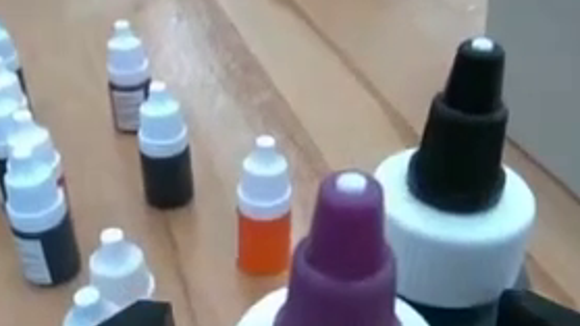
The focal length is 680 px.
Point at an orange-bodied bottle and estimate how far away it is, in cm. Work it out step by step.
Pixel: (265, 169)
Opposite edges: (238, 205), (290, 205)
Size in pixels = 290 - 238 = 52 px
True size: about 1.7 cm
Distance = focal length * true size / size in pixels = 680 * 1.7 / 52 = 22.2 cm
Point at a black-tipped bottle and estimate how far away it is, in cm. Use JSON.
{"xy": [460, 200], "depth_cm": 10.0}
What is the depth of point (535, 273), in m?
0.233
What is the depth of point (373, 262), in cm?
7.1
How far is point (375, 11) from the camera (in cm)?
41.8
